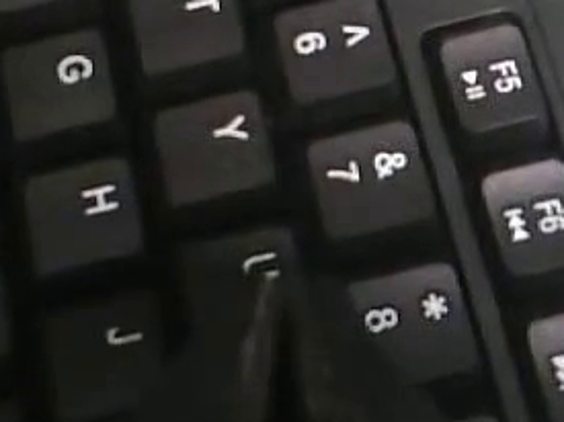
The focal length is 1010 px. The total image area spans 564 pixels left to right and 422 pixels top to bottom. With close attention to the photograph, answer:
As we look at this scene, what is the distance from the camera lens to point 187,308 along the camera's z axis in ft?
0.422

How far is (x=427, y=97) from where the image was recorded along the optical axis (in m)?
0.134

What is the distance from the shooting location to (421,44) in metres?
0.136

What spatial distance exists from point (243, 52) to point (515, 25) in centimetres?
3.7

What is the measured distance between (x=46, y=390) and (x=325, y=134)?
0.157 feet

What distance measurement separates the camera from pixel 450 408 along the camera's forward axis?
12.5 centimetres

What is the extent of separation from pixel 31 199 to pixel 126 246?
0.046 feet

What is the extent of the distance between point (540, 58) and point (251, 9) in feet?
0.130

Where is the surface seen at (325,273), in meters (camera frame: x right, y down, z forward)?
(0.005, 0.008, 0.129)

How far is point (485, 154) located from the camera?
5.15 inches

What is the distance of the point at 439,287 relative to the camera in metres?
0.126

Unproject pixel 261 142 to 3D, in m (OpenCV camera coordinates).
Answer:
(-0.003, -0.009, 0.132)

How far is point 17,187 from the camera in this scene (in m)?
0.135

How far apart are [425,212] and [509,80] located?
21 millimetres

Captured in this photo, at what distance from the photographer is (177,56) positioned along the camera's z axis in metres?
0.135

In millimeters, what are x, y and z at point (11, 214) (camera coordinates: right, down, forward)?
(-36, 0, 134)

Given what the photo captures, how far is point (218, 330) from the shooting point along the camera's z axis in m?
0.100
